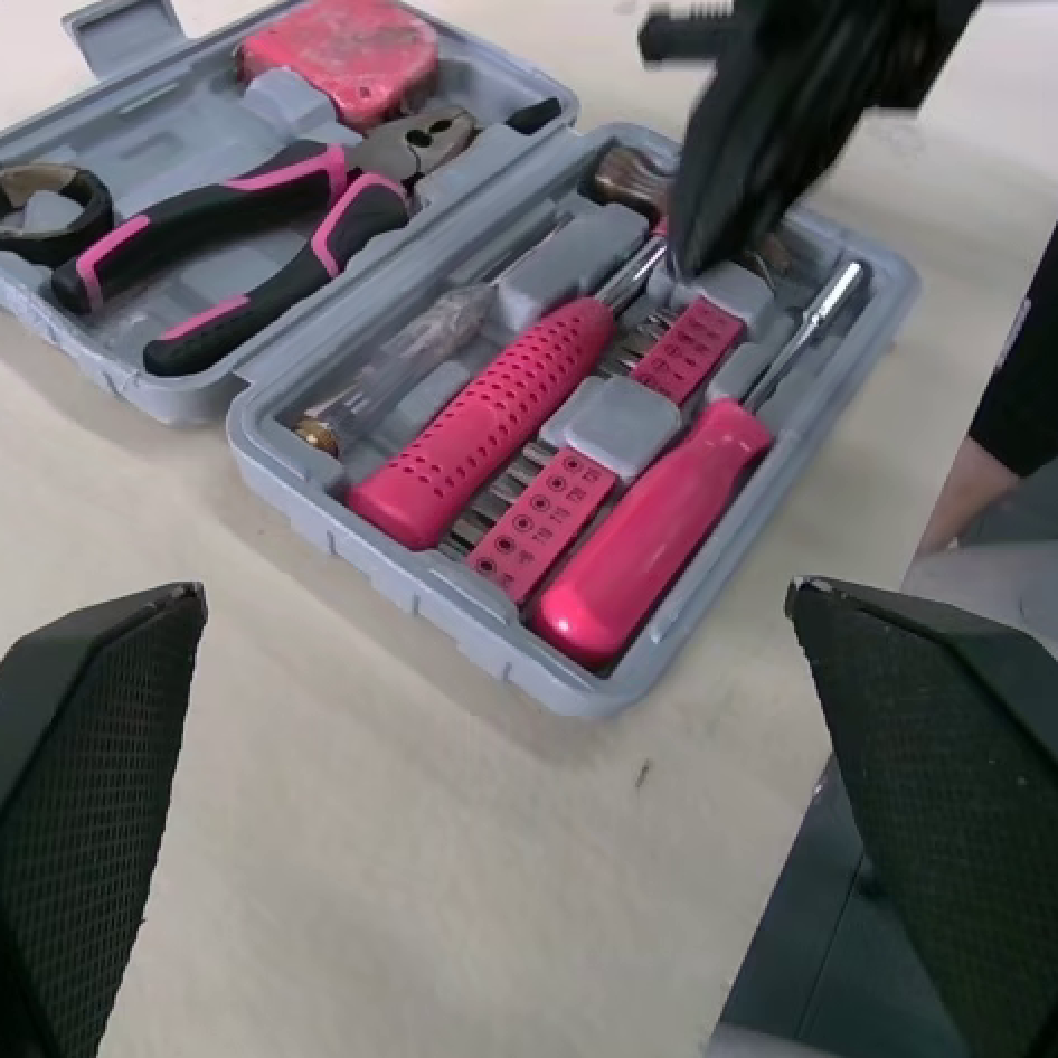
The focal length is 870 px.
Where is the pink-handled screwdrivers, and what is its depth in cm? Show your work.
Pixel: (493, 419)
Opposite edges: (495, 360), (549, 414)
Apparent span = √((549 - 495)² + (414 - 360)²) = 76 px
Real span ≈ 2.1 cm
Distance = focal length · real span / apparent span = 870 · 2.1 / 76 = 24.0 cm
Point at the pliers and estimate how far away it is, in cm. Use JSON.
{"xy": [222, 227], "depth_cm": 25.8}
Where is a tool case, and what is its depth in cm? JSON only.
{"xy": [388, 555], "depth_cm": 19.4}
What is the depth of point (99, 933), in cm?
7.3
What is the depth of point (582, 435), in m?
0.22
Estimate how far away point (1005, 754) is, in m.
0.07
